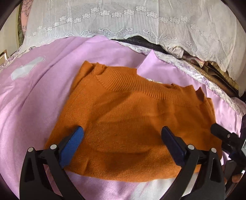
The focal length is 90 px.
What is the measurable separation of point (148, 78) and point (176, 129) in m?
0.15

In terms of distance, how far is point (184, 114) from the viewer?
0.481ft

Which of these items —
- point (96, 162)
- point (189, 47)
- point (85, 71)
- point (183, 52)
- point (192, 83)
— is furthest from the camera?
point (183, 52)

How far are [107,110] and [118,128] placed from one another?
0.097 feet

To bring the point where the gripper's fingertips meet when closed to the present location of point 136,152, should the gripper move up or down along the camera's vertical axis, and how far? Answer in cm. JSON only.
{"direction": "down", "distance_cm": 2.3}

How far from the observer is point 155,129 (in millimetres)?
116

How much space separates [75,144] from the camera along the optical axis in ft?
0.27

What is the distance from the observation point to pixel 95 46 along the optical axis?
0.28 meters

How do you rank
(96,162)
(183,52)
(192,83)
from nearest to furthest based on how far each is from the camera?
1. (96,162)
2. (192,83)
3. (183,52)

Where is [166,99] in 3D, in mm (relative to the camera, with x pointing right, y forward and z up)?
(79, 157, 3)

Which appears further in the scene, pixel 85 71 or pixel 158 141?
pixel 85 71

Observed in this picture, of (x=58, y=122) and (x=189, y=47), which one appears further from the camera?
(x=189, y=47)

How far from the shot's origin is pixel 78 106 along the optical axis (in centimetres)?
11.7

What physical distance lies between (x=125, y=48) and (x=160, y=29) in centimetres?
23.4

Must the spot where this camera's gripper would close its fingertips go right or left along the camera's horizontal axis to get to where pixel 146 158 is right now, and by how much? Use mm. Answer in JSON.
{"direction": "right", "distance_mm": 27}

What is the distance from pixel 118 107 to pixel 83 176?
0.339ft

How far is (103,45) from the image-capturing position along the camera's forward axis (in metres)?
0.30

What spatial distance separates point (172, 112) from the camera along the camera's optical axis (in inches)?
5.48

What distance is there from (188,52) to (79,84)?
508 millimetres

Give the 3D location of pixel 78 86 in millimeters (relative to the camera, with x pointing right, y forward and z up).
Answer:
(-68, 135, 23)

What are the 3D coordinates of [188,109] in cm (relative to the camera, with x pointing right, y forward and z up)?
(13.6, 15.9, -1.9)

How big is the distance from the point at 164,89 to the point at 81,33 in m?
0.54

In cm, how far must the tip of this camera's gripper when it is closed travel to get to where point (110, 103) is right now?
3.5

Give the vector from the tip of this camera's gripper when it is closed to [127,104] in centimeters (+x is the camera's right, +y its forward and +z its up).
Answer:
(0.9, 0.9, 2.9)

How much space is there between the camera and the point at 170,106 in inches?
5.76

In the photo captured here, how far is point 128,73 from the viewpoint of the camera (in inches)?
7.58

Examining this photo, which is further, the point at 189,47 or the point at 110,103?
the point at 189,47
